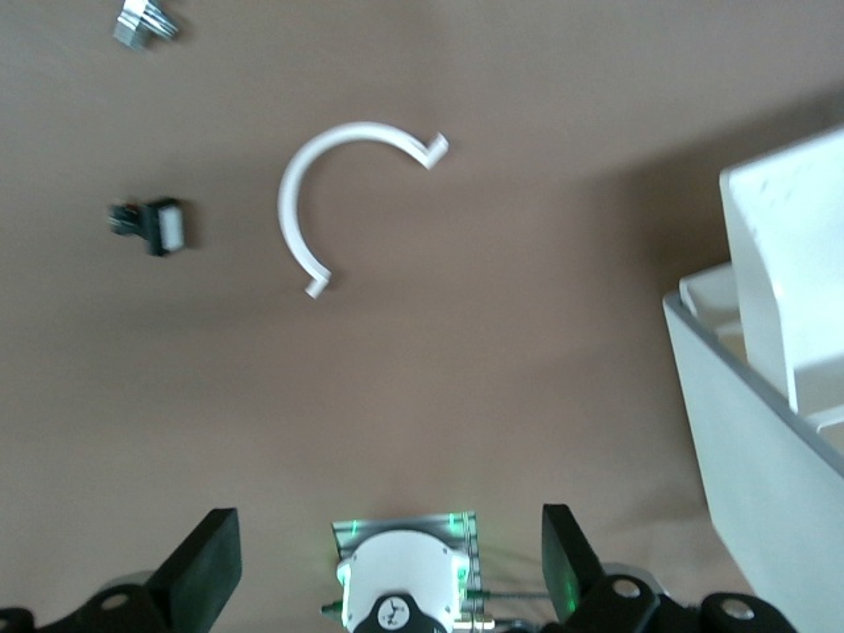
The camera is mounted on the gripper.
| range to the white curved strip near <347, 132> from gripper tips | 37.7 cm |
